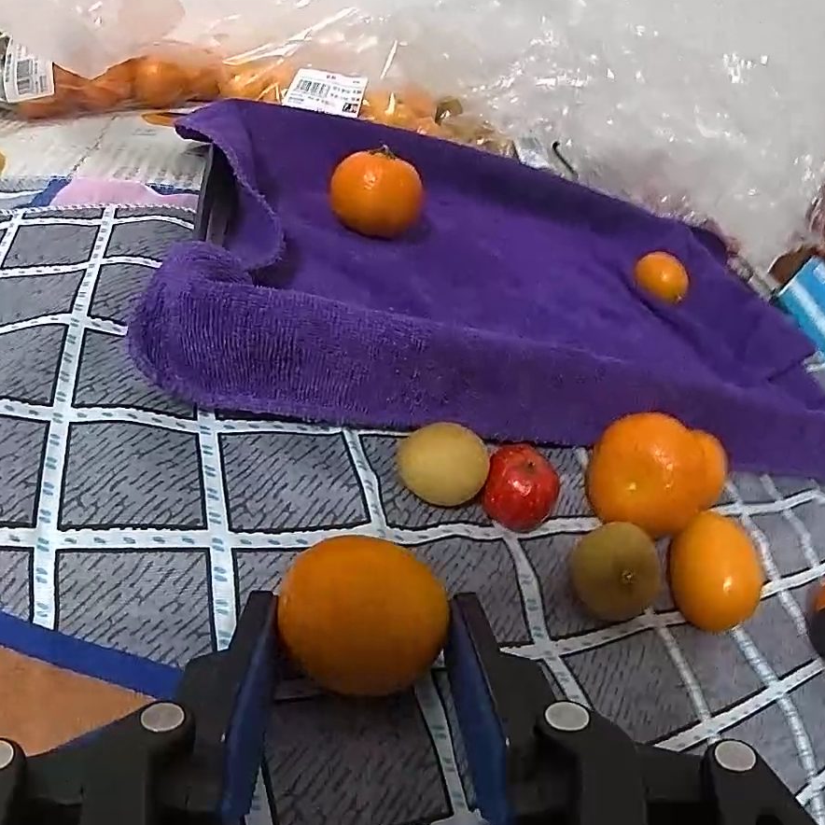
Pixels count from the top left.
Suppose a straight sweep across the picture passes the red apple and then the oval orange at (715, 571). Does it end on the left or right side?
A) left B) right
Answer: B)
To reach the oval orange at (715, 571) from the image centre, should the gripper move towards or away from the image's right edge?
A) towards B) away from
Answer: A)
If the arm picks up objects in order from the left of the image to the right, which does it grab first, the yellow fruit at (444, 465) or the kiwi?
A) the kiwi B) the yellow fruit
Answer: B)
If a card slides sideways across the lens and the yellow fruit at (444, 465) is still visible after the kiwi is hidden, which side did the card come from, right or left?
A) right B) left
Answer: A)
